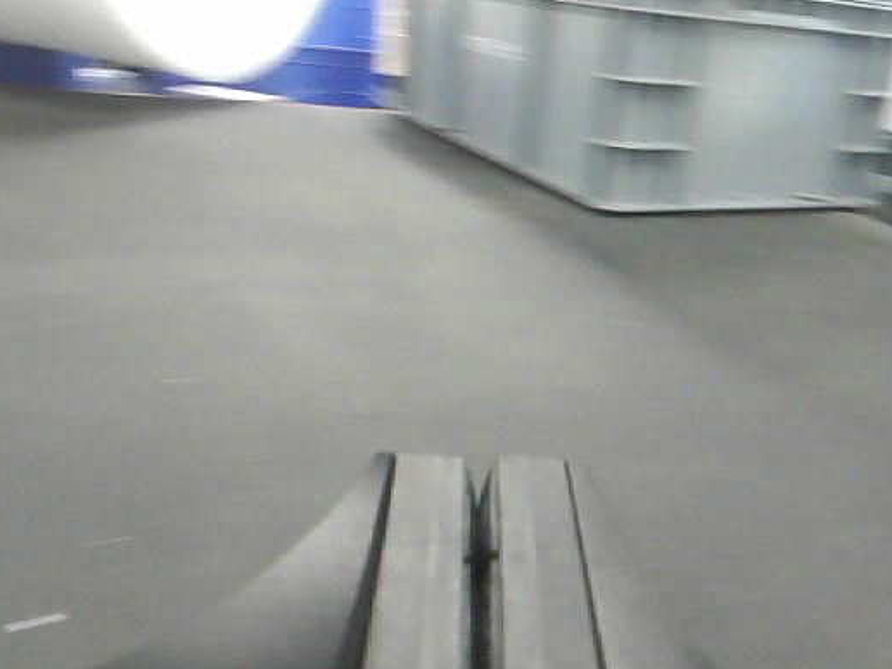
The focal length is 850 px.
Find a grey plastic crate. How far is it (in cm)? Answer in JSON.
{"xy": [640, 94], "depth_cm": 80.7}
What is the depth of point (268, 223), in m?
0.70
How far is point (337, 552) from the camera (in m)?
0.09
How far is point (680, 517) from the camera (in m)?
0.37
